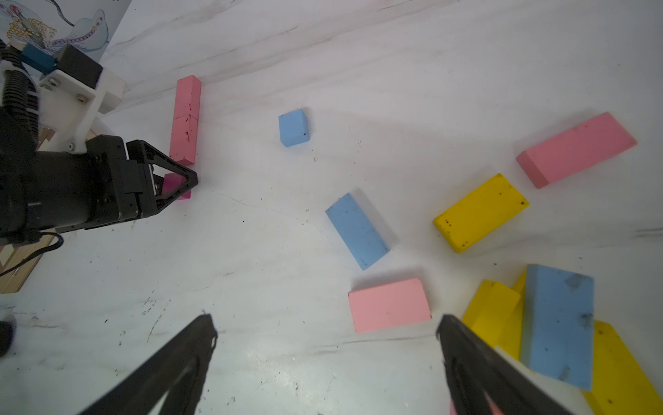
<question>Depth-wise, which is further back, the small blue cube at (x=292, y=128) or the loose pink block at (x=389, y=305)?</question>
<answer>the small blue cube</answer>
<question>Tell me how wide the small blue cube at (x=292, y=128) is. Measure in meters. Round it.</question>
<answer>around 0.03 m</answer>
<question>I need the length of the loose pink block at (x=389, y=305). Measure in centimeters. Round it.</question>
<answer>around 6 cm</answer>
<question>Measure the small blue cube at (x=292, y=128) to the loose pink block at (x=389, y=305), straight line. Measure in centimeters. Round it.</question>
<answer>around 19 cm</answer>
